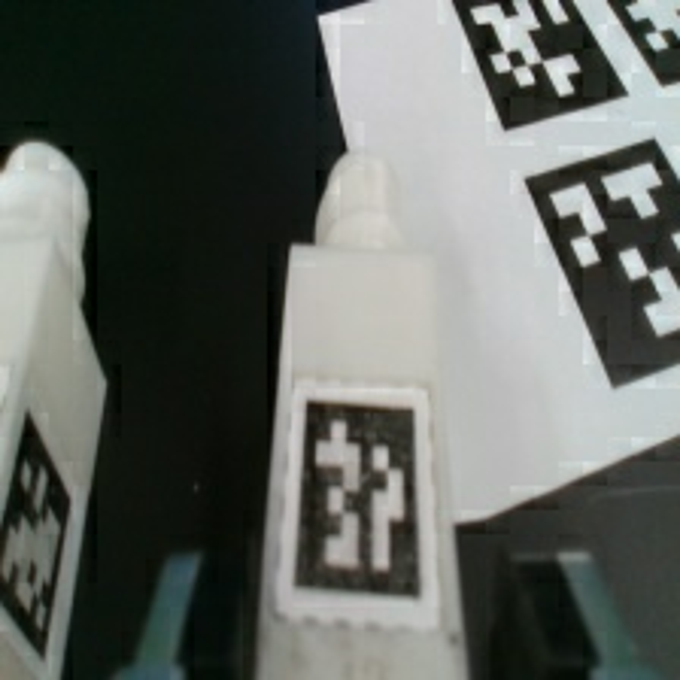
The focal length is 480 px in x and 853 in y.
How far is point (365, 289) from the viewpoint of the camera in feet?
0.291

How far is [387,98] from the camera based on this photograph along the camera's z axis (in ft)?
0.540

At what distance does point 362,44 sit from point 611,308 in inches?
3.88

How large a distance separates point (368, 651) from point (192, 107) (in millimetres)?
133

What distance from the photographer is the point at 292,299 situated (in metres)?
0.088

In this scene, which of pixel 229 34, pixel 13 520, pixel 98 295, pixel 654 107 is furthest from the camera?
pixel 229 34

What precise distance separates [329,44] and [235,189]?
0.176ft

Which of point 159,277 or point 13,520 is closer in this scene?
point 13,520

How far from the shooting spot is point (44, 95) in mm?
170

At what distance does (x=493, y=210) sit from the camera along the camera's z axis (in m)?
0.143

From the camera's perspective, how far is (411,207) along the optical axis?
144 mm

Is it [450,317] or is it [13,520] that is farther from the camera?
[450,317]

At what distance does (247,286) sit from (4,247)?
5.6 cm

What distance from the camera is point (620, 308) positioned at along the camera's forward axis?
0.422 feet

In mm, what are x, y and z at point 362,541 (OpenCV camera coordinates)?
(3, 17, 70)

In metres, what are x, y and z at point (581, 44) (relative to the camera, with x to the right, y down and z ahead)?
(0.086, -0.059, 0.174)

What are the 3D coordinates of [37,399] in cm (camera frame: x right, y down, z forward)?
(-5.7, 0.7, 9.0)

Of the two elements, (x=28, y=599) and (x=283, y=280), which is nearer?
(x=28, y=599)

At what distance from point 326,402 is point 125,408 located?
0.065 metres

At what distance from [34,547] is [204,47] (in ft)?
0.404

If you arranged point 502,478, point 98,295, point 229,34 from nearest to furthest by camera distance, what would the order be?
1. point 502,478
2. point 98,295
3. point 229,34

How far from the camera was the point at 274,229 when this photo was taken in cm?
14.2

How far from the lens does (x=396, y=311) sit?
87 mm
